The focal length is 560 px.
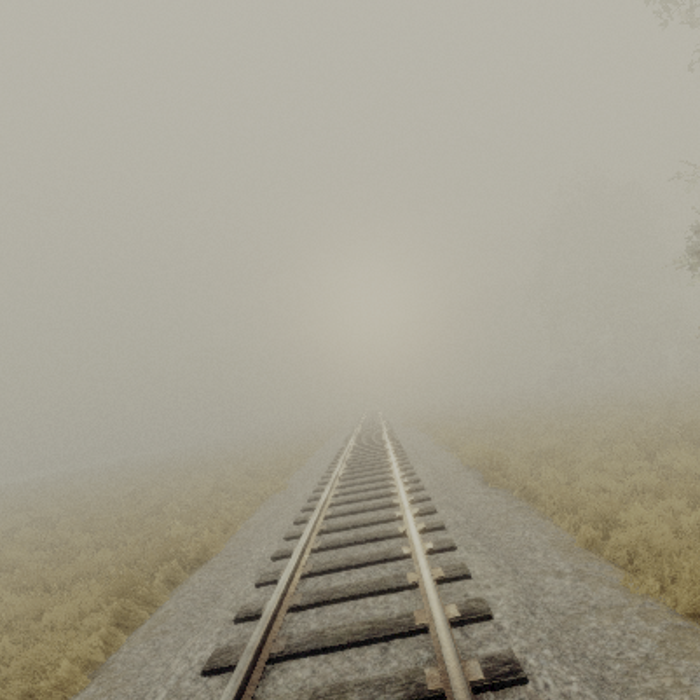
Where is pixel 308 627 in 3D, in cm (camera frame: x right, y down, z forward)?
(-39, 266, 509)

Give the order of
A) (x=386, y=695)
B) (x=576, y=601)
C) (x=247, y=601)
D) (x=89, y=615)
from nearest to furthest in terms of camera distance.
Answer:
1. (x=386, y=695)
2. (x=576, y=601)
3. (x=247, y=601)
4. (x=89, y=615)

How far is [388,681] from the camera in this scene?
3.67 metres

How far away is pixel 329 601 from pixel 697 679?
3494 millimetres

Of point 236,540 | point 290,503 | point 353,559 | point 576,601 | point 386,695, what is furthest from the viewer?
point 290,503

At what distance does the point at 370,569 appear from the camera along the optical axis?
647 cm

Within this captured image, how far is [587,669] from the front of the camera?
11.5ft

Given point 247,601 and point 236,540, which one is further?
point 236,540

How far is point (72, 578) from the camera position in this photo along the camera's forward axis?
34.1ft

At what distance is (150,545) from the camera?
38.7ft

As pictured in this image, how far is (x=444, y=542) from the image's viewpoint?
22.4ft

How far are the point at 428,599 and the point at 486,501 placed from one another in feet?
17.5

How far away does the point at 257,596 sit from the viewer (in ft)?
20.8

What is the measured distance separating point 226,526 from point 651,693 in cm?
977

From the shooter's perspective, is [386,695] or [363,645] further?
[363,645]

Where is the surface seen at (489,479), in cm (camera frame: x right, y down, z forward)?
(310, 288, 1173)

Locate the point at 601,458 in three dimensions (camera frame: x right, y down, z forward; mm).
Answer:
(5991, 2581, 12359)

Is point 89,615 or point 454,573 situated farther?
point 89,615
